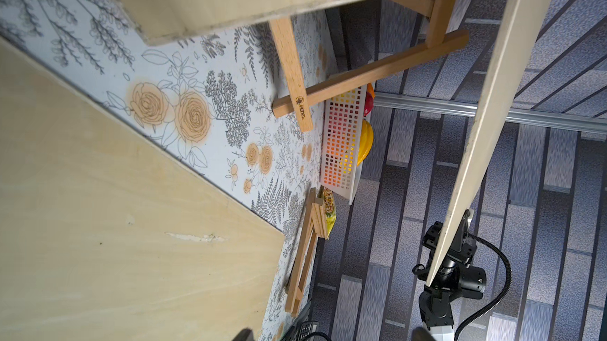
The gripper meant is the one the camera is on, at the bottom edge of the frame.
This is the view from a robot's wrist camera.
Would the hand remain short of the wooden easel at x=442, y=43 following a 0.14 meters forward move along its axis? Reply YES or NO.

YES

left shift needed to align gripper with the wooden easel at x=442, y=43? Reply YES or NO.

NO

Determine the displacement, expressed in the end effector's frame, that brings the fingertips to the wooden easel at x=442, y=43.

right: 0.146 meters, up: 0.125 meters and forward: 0.300 meters

